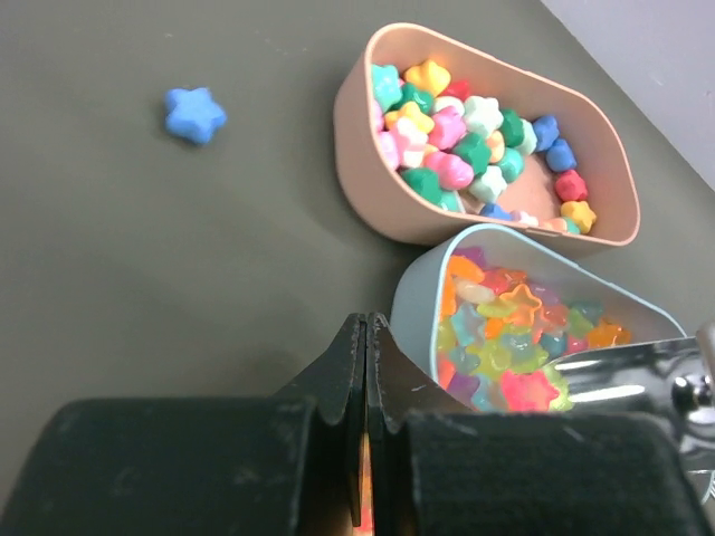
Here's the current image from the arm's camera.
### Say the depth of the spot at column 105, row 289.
0.151 m

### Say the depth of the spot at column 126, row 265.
0.157 m

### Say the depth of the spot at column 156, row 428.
0.033 m

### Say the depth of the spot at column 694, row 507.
0.029 m

